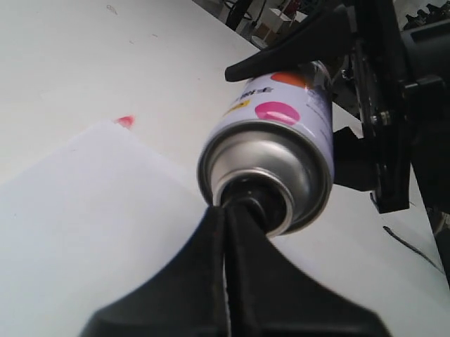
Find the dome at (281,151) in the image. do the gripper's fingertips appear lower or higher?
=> The gripper's fingertips are lower in the image.
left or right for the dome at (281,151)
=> I'm going with right.
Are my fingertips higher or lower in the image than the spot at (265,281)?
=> In the image, the fingertips appear higher than the spot at (265,281).
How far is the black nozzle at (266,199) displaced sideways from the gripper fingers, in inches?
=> Roughly 0.5 in right.
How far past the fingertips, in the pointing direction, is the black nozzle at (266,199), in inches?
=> I'd say 0.4 in.
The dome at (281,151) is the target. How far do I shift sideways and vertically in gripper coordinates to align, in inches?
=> It's 0.8 in right and 1.1 in up in the gripper's frame.
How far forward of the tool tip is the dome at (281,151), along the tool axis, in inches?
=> Approximately 0.8 in.
